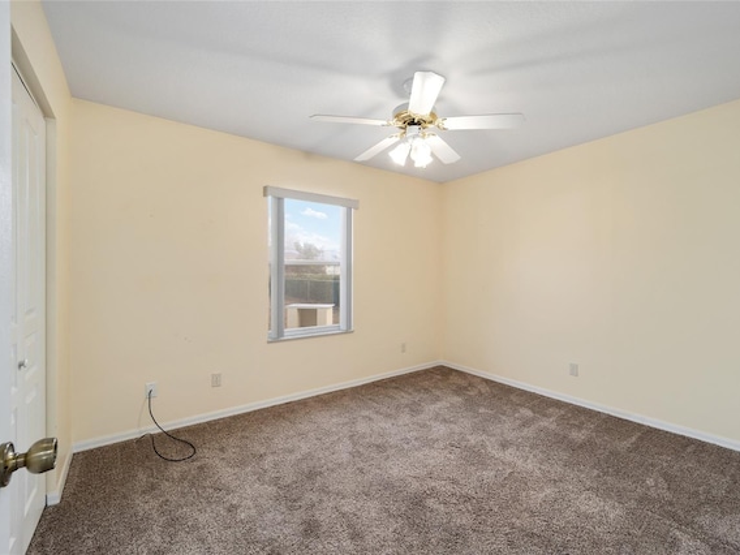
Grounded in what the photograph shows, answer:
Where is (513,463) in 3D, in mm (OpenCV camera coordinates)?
(946, 1216, 2266)

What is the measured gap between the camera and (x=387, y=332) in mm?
4135

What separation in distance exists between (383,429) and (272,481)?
96 cm

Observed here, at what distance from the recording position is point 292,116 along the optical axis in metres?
2.72

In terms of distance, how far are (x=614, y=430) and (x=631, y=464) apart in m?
0.51

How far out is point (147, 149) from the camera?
8.96 feet

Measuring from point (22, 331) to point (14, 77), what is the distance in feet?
3.37

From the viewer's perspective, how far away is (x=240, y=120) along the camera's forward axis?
2810 millimetres

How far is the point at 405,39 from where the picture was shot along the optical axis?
1.80m

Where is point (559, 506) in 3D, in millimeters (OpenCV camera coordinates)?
(1020, 1227, 1847)

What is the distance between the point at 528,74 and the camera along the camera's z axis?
2.09 meters

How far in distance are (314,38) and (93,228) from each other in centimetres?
200

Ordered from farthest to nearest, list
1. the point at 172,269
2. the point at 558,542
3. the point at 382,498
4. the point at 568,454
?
the point at 172,269 → the point at 568,454 → the point at 382,498 → the point at 558,542

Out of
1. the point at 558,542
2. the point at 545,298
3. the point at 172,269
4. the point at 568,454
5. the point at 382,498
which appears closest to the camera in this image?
the point at 558,542

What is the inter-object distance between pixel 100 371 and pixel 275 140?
7.41ft

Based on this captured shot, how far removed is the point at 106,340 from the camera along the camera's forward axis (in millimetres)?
2598

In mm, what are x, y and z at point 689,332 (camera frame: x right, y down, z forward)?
(2420, 419, 2559)

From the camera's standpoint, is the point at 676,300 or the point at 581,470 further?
the point at 676,300

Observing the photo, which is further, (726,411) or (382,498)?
(726,411)

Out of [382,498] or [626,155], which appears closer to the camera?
[382,498]

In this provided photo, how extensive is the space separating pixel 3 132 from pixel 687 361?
3.72 meters

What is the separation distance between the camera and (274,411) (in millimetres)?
3170

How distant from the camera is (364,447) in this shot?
2508 millimetres
